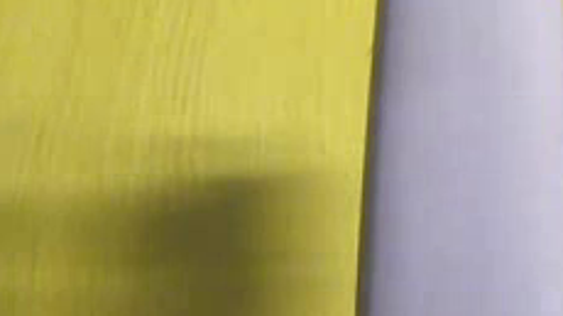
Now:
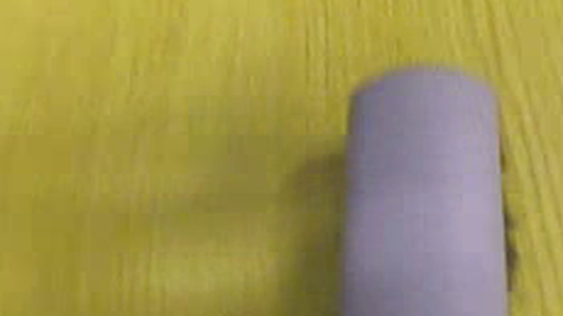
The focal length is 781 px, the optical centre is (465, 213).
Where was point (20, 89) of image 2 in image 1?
out of view
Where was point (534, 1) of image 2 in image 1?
out of view
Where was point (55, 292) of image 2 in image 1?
[94, 109]
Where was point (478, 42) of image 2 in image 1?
hidden
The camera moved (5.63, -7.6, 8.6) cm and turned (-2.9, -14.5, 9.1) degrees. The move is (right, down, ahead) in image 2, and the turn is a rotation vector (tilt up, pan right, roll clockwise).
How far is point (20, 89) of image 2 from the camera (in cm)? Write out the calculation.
Match in image 1: out of view, so can't triangulate
Depth ≈ 28.4 cm
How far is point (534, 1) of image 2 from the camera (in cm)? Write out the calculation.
Match in image 1: out of view, so can't triangulate
Depth ≈ 28.8 cm
